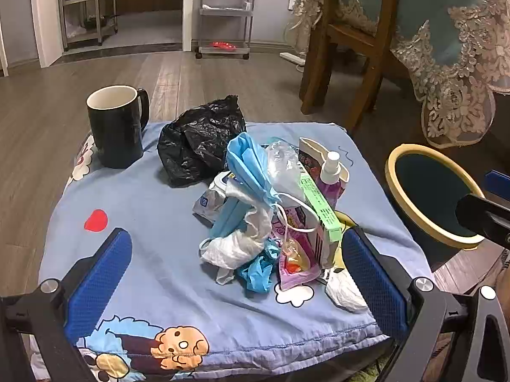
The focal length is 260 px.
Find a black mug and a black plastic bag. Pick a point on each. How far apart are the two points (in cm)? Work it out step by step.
Black mug: at (116, 120), depth: about 34.1 cm
Black plastic bag: at (191, 145), depth: about 37.6 cm
Gap across the image: about 11.1 cm
Depth gap = 37.6 - 34.1 = 3.5 cm
Distance = sqrt(gap across the image^2 + depth gap^2) = sqrt(11.1^2 + 3.5^2) = 11.6 cm
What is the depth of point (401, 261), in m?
0.289
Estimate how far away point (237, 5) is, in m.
1.504
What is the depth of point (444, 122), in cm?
42.8
